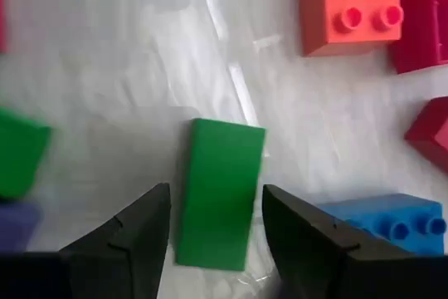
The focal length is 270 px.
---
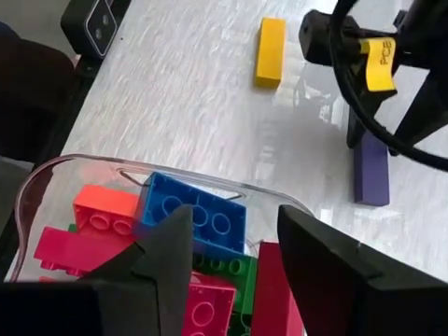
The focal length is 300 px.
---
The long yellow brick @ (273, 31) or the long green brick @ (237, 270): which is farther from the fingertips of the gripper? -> long yellow brick
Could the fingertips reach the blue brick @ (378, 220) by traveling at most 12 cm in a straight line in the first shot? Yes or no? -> Yes
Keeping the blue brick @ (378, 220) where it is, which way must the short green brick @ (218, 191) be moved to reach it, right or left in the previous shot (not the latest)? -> right
